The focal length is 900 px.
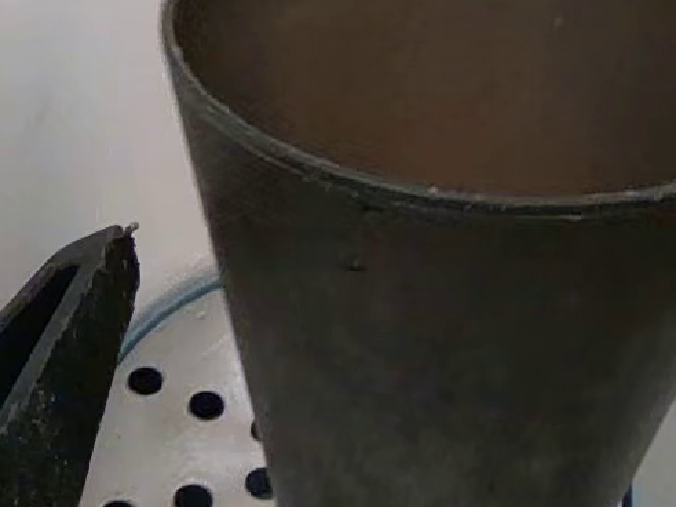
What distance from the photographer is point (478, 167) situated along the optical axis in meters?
0.174

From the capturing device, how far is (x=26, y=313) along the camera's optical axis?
0.113 metres

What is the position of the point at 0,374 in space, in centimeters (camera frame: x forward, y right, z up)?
(10.4, -3.8, -1.4)

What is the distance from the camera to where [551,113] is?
16.3 centimetres

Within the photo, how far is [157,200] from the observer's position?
21.6 cm

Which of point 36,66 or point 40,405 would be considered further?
point 36,66

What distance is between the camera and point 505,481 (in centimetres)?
12.4

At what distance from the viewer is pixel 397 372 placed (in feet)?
0.367

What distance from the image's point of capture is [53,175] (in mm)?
173

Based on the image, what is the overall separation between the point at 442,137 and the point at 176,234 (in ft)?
0.282

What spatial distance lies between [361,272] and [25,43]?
84 millimetres

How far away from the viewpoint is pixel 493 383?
11.0 cm

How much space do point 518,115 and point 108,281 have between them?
0.270 ft

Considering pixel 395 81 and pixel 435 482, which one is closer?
pixel 435 482

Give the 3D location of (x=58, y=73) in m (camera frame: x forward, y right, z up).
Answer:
(0.165, -0.049, 0.032)

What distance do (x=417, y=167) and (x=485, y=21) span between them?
0.098 ft

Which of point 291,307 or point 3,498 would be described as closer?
point 3,498
